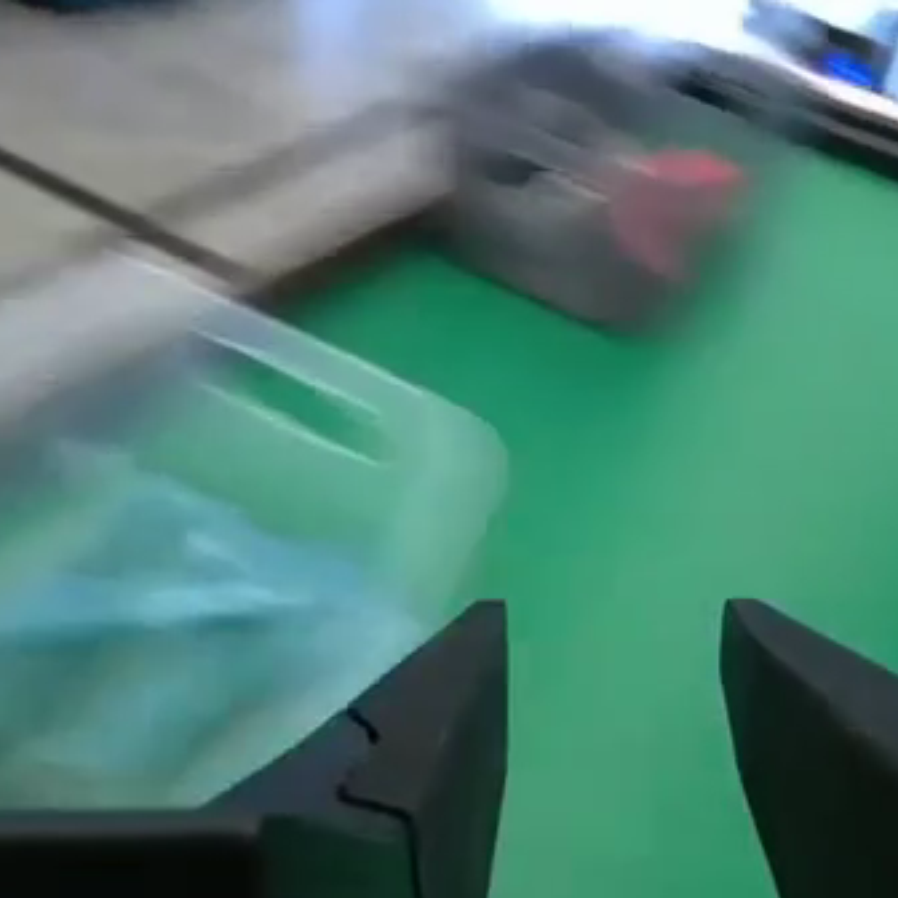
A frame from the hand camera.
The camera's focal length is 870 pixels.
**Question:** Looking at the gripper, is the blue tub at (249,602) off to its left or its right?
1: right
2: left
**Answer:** 2

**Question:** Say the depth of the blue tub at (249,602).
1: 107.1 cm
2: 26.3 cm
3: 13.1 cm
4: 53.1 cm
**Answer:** 2

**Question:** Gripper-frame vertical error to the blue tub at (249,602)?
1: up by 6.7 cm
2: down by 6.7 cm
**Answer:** 2

